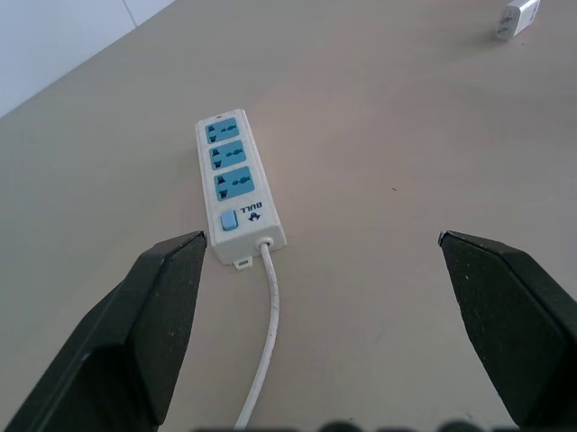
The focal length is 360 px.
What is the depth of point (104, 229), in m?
0.344
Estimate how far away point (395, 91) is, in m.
0.396
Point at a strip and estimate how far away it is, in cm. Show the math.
Position in the image: (235, 187)
Opposite edges: (205, 200), (266, 180)
Size in pixels = √((266 − 205)² + (200 − 180)²) = 64 px
Real size ≈ 5.0 cm
Depth = focal length × real size / size in pixels = 360 × 5.0 / 64 = 28.1 cm
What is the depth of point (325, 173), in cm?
34.2
